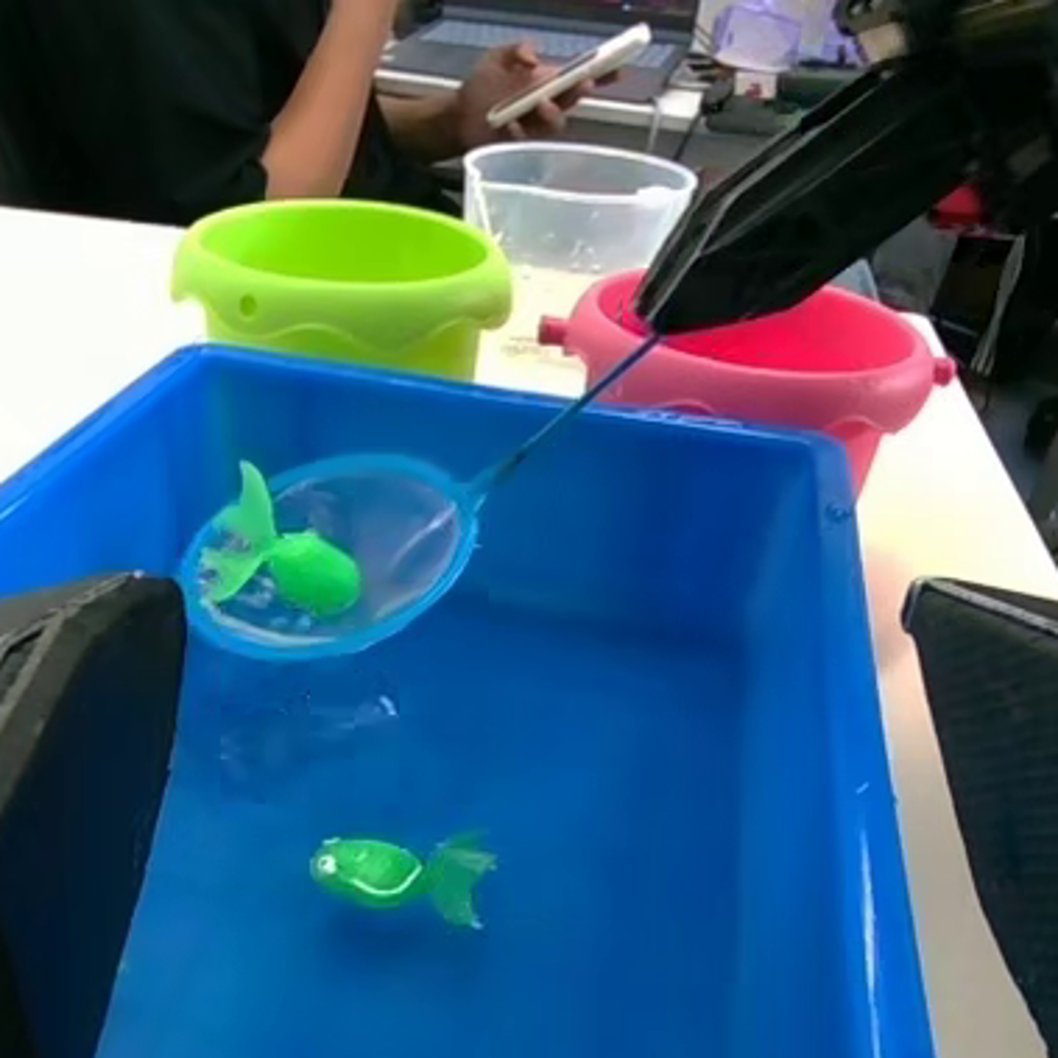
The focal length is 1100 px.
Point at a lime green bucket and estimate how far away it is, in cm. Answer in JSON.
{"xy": [411, 308], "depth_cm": 33.9}
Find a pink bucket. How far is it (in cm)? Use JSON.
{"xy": [732, 375], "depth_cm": 27.7}
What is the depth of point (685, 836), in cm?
25.9
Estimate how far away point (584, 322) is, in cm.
32.5
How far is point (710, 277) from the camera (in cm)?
25.7
